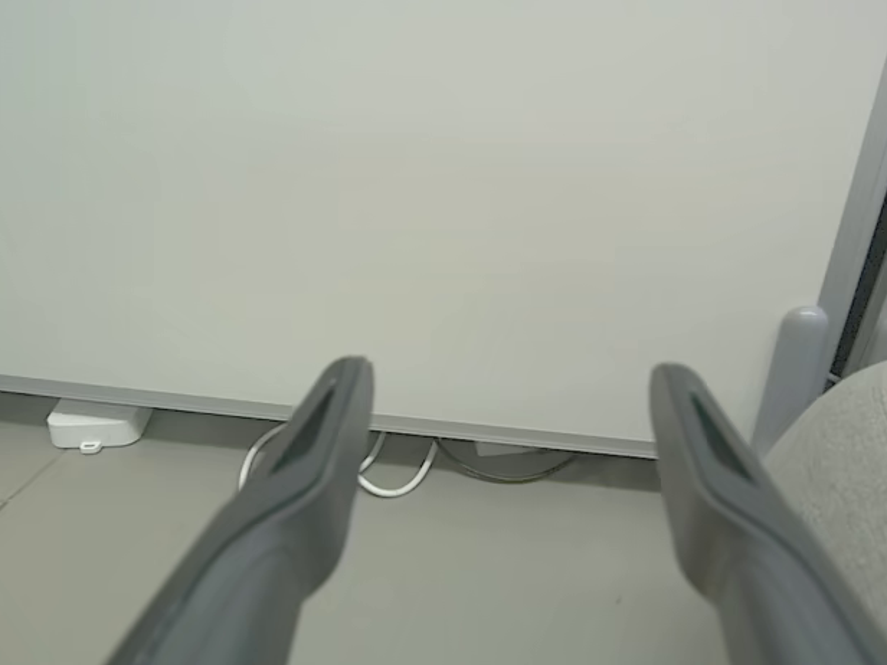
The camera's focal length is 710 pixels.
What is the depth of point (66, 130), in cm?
60.6
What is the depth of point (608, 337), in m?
0.655
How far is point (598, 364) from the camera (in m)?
0.670
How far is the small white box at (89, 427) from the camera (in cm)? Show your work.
True span ≈ 9.8 cm
Edge pixels: (48, 423), (142, 433)
Apparent span = √((142 - 48)² + (433 - 423)²) = 95 px
Depth = focal length × true span / apparent span = 710 × 9.8 / 95 = 73.2 cm
